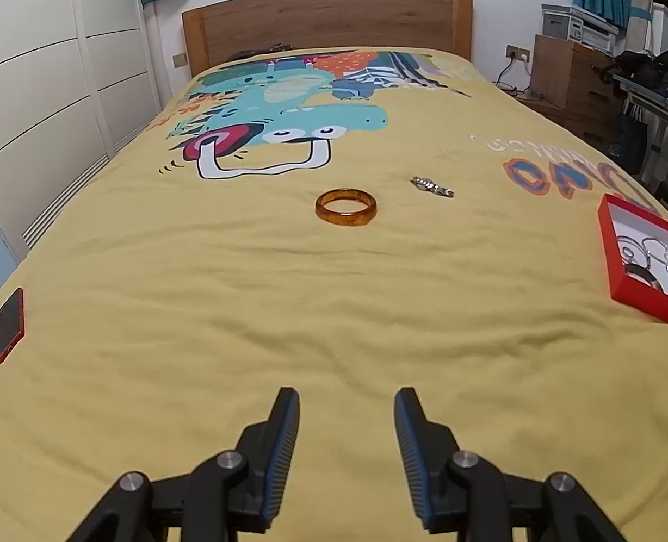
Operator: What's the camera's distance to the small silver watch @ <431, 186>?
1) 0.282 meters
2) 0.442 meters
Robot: 2
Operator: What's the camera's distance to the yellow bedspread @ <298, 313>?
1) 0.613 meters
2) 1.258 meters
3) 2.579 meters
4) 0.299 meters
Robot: 4
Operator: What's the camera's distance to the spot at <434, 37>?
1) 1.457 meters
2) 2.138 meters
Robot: 1
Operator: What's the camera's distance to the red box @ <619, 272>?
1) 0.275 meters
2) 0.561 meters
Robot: 1
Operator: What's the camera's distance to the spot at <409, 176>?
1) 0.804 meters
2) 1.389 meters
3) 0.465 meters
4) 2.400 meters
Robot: 3
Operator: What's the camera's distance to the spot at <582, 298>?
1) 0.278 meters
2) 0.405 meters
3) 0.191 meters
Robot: 1
